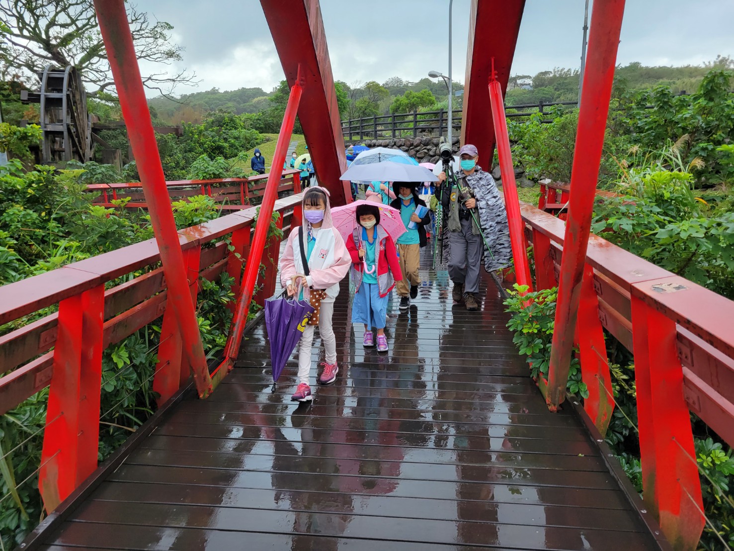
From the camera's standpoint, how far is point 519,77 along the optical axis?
201ft

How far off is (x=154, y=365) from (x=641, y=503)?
107 inches

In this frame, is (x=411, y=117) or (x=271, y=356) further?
(x=411, y=117)

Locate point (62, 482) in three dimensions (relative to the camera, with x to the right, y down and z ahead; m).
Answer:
(-1.30, 0.88, 2.16)

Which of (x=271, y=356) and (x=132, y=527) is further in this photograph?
(x=271, y=356)

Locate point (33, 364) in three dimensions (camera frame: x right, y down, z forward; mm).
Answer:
(-1321, 351, 2002)

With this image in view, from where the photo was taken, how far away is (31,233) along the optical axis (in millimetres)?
5324

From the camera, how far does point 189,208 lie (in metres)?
4.16

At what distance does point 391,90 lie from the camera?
78.5m

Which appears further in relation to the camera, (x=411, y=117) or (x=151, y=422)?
(x=411, y=117)

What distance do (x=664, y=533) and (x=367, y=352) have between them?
2.46 meters

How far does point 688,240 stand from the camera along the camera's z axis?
2.73m

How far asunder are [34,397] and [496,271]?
16.7 feet

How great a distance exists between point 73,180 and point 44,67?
11.9 m

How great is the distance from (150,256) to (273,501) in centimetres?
147

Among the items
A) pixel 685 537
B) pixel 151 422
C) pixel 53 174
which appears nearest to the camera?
pixel 685 537

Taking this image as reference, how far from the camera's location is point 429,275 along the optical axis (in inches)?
266

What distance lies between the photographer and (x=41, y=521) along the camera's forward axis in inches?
79.7

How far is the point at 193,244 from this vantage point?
326cm

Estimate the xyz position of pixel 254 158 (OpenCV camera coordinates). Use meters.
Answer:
(-3.65, -3.80, 16.44)

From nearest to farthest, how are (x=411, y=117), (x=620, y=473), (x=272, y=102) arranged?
(x=620, y=473) < (x=411, y=117) < (x=272, y=102)

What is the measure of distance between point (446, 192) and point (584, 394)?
264 cm

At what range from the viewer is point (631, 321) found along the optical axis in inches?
84.1
